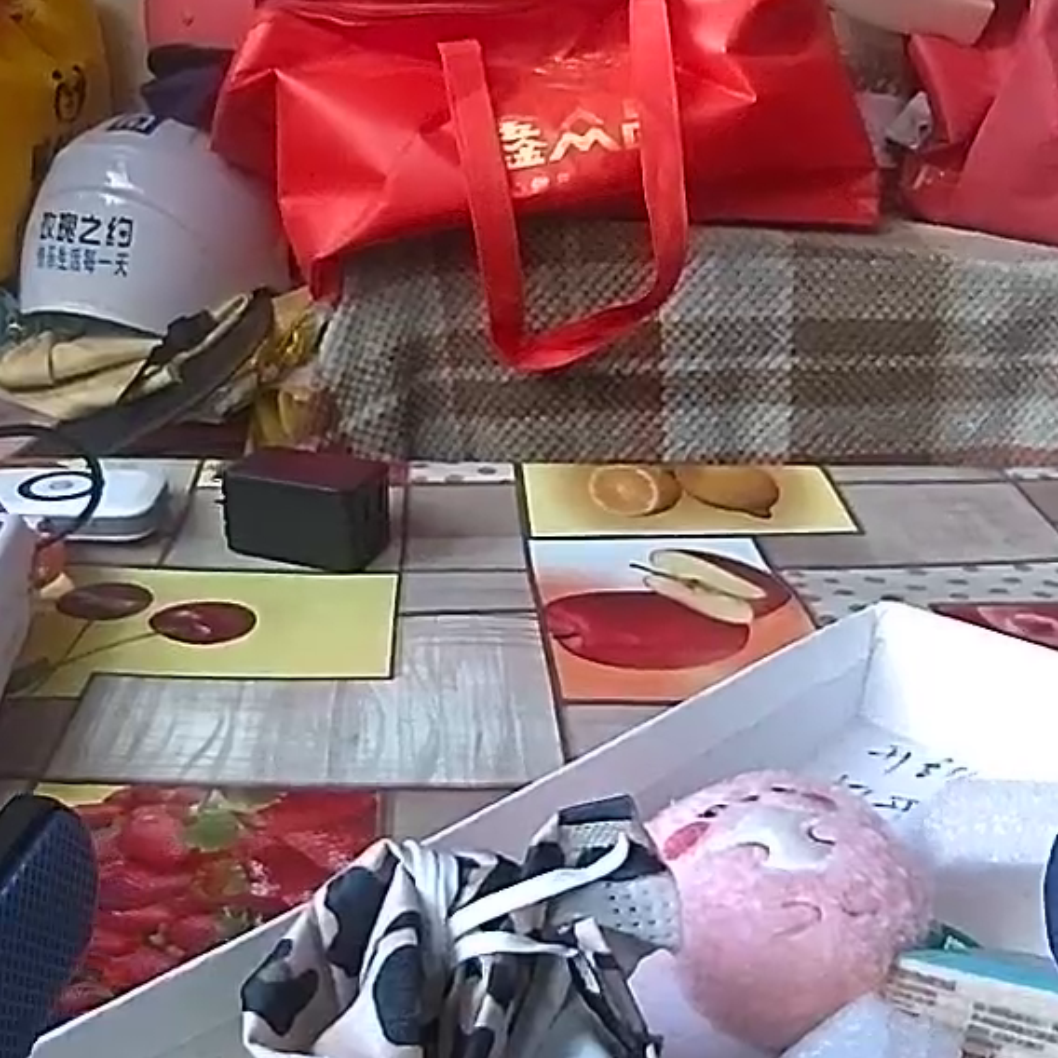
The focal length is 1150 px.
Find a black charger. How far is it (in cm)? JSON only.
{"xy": [308, 507], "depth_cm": 46.8}
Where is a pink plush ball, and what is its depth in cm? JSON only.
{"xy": [783, 898], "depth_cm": 20.7}
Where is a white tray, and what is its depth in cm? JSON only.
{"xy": [829, 656], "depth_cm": 33.7}
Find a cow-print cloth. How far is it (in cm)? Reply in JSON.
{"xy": [466, 982], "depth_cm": 15.7}
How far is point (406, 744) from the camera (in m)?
0.340
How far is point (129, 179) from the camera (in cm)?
75.5
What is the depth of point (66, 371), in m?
0.733
